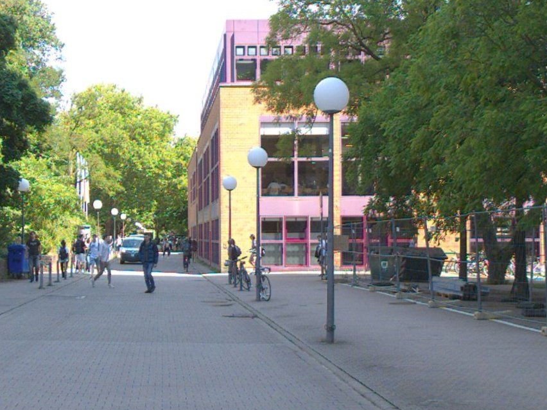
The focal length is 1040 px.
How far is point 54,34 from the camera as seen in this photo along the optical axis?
255ft

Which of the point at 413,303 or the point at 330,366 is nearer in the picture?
the point at 330,366

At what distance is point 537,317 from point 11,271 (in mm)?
26963

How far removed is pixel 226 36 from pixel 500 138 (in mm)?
35132

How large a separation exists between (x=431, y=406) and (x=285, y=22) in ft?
96.5

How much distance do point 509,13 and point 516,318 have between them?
259 inches

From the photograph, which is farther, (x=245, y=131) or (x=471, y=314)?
(x=245, y=131)

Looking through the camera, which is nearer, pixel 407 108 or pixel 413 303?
pixel 413 303

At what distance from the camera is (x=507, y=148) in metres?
22.9

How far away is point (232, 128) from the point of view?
53145mm

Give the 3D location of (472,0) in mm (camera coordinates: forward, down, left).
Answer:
(19406, -3538, -3608)

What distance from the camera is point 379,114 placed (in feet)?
96.9

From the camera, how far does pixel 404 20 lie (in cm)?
3182

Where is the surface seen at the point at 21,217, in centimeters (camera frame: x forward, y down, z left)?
(5135, 57, 1268)

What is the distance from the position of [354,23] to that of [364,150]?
5.50 meters

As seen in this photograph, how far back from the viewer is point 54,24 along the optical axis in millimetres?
73979

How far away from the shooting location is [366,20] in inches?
1456

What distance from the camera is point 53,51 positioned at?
75927mm

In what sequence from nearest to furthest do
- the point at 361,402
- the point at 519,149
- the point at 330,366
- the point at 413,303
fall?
the point at 361,402
the point at 330,366
the point at 519,149
the point at 413,303

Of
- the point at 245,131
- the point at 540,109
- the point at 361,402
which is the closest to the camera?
the point at 361,402

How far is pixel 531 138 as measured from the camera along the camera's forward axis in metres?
20.1

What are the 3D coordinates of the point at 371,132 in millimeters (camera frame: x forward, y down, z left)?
(30411, -1989, -2808)

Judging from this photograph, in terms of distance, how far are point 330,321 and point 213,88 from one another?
150ft
